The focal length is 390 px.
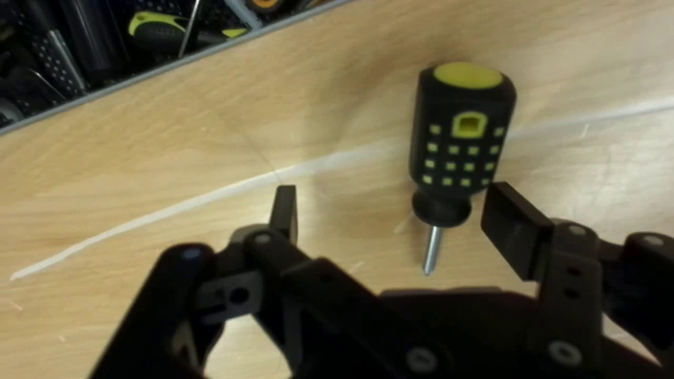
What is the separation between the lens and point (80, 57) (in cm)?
28.5

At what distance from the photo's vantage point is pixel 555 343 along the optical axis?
7.0 cm

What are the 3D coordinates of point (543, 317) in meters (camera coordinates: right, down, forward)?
(0.040, 0.025, 0.076)

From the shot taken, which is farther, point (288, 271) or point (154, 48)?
point (154, 48)

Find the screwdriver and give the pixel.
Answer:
[461, 131]

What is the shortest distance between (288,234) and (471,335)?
0.219ft

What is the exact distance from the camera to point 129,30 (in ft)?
0.93

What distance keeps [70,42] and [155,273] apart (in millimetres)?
274

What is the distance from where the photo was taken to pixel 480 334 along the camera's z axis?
83mm

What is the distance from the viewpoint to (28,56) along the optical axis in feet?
0.97

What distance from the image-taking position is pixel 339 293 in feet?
0.28

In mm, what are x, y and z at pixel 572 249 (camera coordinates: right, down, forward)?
(67, 17, 112)

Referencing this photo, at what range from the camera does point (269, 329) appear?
0.11 meters

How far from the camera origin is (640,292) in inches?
4.53

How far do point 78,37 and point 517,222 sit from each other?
311 millimetres

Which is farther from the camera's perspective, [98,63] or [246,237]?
[98,63]

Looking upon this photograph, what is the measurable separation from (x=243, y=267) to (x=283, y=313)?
0.068 feet

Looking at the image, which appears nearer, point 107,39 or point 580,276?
point 580,276
